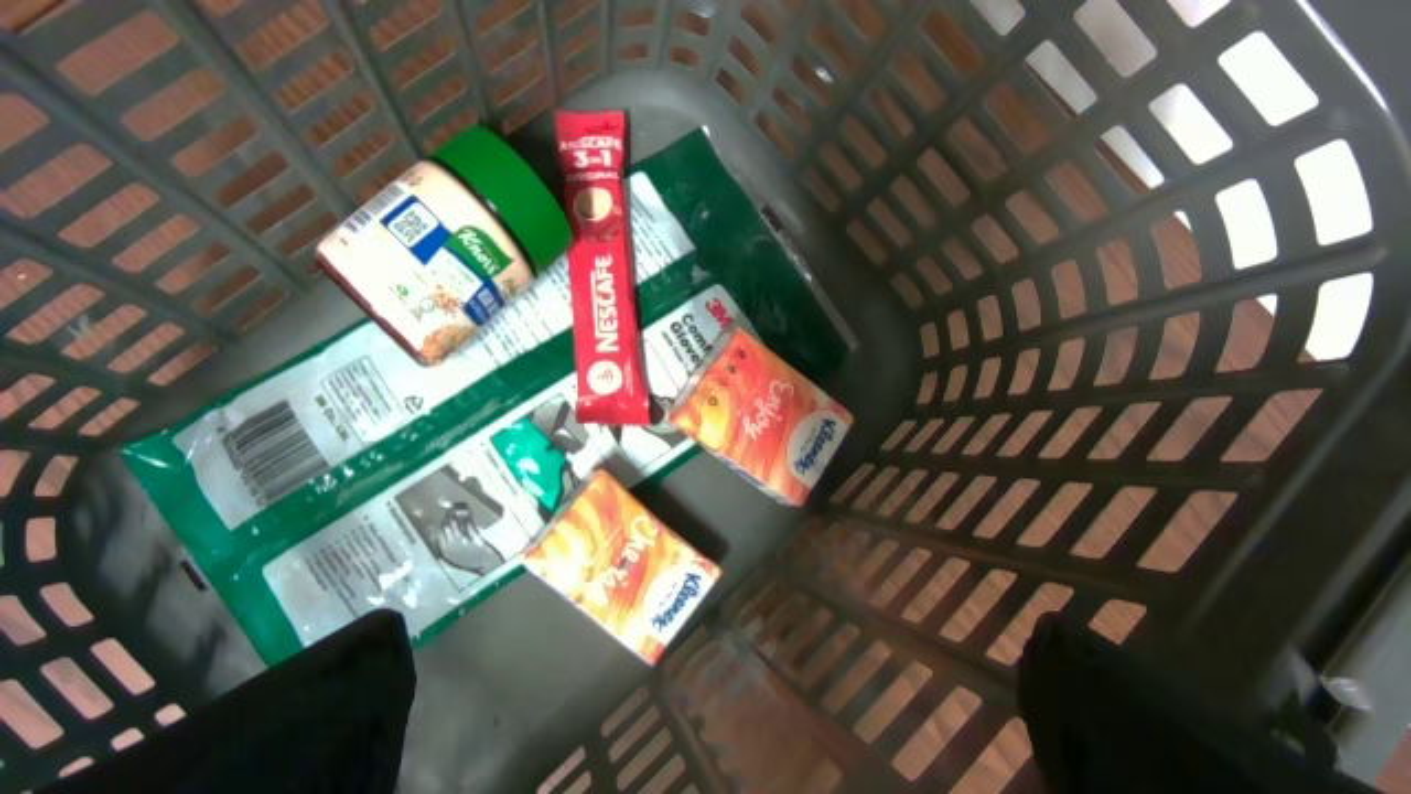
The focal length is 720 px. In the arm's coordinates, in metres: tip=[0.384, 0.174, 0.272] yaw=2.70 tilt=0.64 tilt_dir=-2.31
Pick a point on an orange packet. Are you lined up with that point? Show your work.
Orange packet: at (609, 559)
Spot straight below the gripper: (600, 550)
Gap right in the picture ≈ 0.004 m
Gap up in the picture ≈ -0.005 m
Picture right, in the arm's axes = (cos(yaw), sin(yaw)) = (cos(2.70), sin(2.70)) = (-0.904, 0.427)
Picture up, in the arm's axes = (-sin(yaw), cos(yaw)) = (-0.427, -0.904)
Move = gap right * picture right + gap up * picture up = 0.004 * (-0.904, 0.427) + (-0.005) * (-0.427, -0.904) = (-0.001, 0.006) m
Goal = tip + move = (0.384, 0.174) + (-0.001, 0.006) = (0.383, 0.180) m
Length of the move = sqrt((-0.001)^2 + 0.006^2) = 0.006 m
Lined up (within 0.02 m)? 0.006 < 0.02, so yes
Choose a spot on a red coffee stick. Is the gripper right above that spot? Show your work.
Red coffee stick: at (614, 395)
Spot straight below the gripper: (600, 550)
Gap right in the picture ≈ 0.005 m
Gap up in the picture ≈ 0.067 m
Picture right, in the arm's axes = (cos(yaw), sin(yaw)) = (cos(2.70), sin(2.70)) = (-0.904, 0.427)
Picture up, in the arm's axes = (-sin(yaw), cos(yaw)) = (-0.427, -0.904)
Move = gap right * picture right + gap up * picture up = 0.005 * (-0.904, 0.427) + 0.067 * (-0.427, -0.904) = (-0.033, -0.058) m
Goal = tip + move = (0.384, 0.174) + (-0.033, -0.058) = (0.351, 0.116) m
Length of the move = sqrt((-0.033)^2 + (-0.058)^2) = 0.067 m
Lined up (within 0.02 m)? 0.067 >= 0.02, so no
